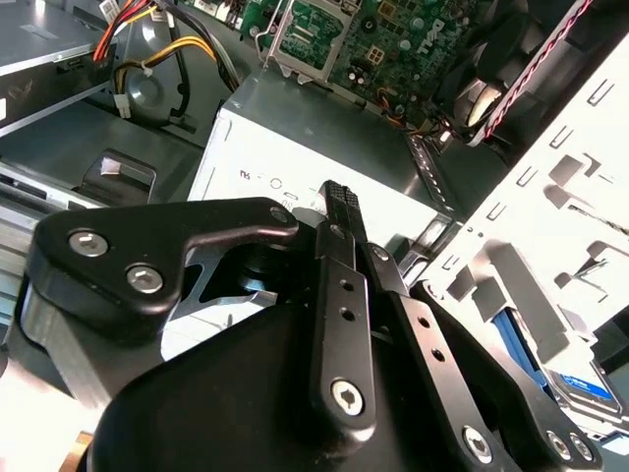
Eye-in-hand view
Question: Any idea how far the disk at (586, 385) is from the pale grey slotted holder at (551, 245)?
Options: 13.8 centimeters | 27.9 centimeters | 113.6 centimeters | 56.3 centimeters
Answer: 13.8 centimeters

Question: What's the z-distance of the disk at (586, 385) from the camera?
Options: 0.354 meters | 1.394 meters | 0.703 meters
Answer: 0.354 meters

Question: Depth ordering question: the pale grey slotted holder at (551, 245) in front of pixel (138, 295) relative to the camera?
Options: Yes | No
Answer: No

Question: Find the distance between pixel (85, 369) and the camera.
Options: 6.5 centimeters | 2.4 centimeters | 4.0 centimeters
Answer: 6.5 centimeters

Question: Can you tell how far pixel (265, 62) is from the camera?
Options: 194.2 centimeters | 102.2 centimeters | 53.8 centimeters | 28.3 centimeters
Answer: 28.3 centimeters

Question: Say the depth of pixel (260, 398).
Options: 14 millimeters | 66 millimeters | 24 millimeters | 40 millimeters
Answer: 66 millimeters

